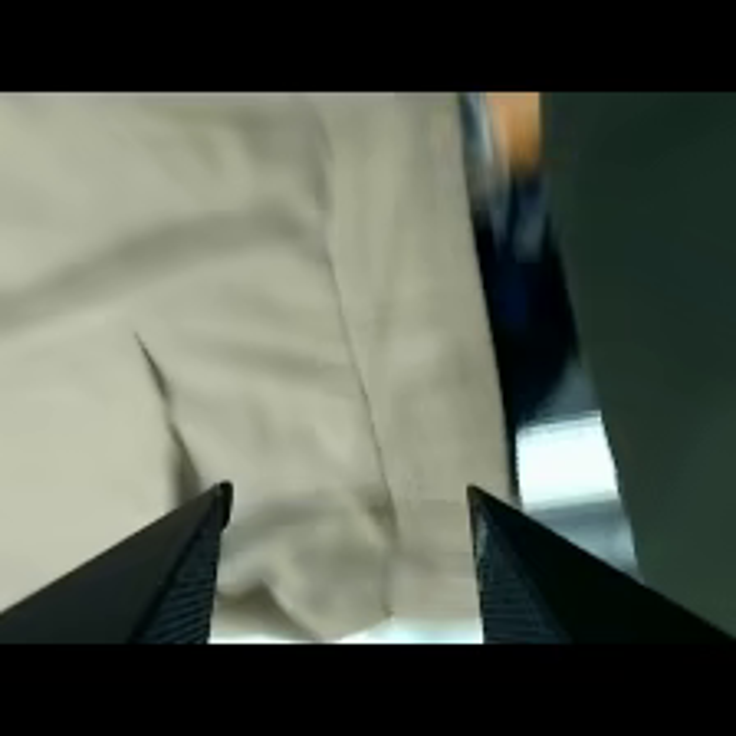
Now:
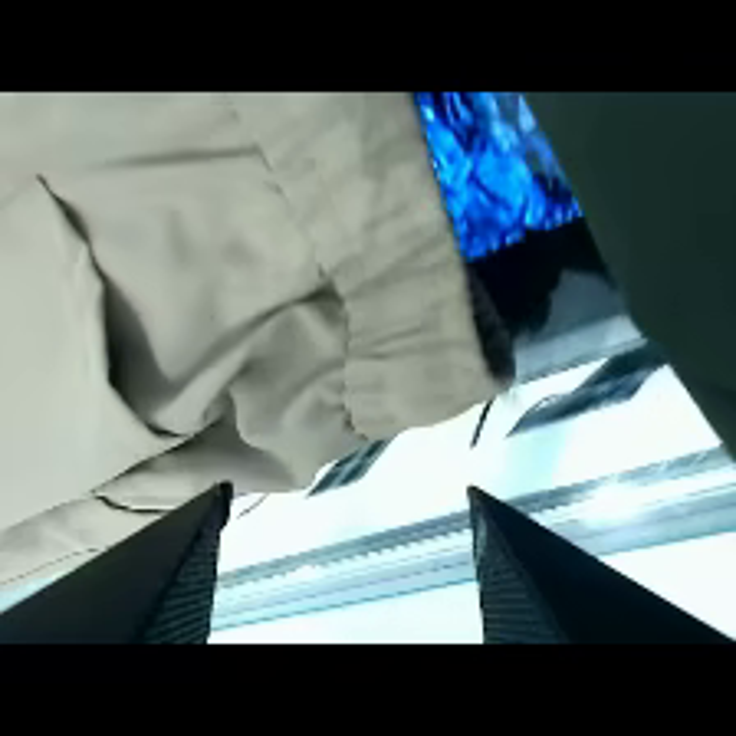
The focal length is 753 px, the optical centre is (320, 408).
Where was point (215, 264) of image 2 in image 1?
[286, 454]
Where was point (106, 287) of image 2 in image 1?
[180, 449]
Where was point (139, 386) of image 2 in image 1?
hidden
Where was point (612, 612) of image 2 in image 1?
on the gripper
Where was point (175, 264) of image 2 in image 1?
[251, 446]
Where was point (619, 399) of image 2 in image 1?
hidden
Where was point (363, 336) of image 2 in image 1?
[408, 540]
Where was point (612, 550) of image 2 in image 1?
hidden
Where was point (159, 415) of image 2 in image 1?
hidden
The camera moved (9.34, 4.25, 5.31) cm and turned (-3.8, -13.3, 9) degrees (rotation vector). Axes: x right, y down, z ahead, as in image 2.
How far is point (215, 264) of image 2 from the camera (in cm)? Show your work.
Match in image 1: (286, 454)
Lens distortion: small
With the camera's turn undone = (286, 454) rotated by (3.8, 13.3, -9) degrees = (466, 395)
Shift in x = 466 - 215 = 251 px
Pixels from centre = 466 - 320 = 146 px
Depth = (focal length * move right - pixels from centre * move ahead) / shift = (753 * 9.34 - 146 * 5.31) / 251 = (7033.02 - 775.26) / 251 = 6257.76 / 251 = 24.9 cm
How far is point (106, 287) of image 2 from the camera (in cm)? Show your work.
Match in image 1: (180, 449)
Lens distortion: small
With the camera's turn undone = (180, 449) rotated by (3.8, 13.3, -9) degrees = (360, 406)
Shift in x = 360 - 106 = 254 px
Pixels from centre = 360 - 320 = 40 px
Depth = (focal length * move right - pixels from centre * move ahead) / shift = (753 * 9.34 - 40 * 5.31) / 254 = (7033.02 - 212.4) / 254 = 6820.62 / 254 = 26.9 cm
